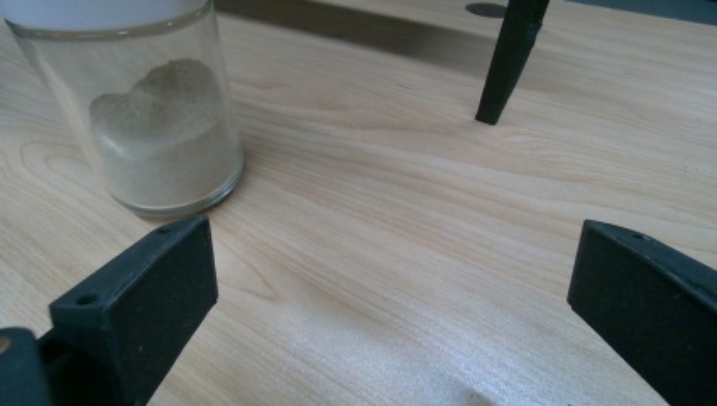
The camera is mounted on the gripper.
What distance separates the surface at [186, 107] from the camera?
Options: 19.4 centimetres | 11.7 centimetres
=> 11.7 centimetres
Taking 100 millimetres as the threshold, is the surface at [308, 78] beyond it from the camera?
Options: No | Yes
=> Yes
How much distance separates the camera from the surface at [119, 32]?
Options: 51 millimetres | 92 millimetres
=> 92 millimetres
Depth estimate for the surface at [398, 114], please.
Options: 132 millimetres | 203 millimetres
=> 203 millimetres
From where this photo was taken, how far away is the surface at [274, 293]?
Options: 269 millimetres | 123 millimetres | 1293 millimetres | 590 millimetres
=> 123 millimetres
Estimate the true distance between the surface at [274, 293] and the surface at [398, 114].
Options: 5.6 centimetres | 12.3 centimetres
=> 12.3 centimetres
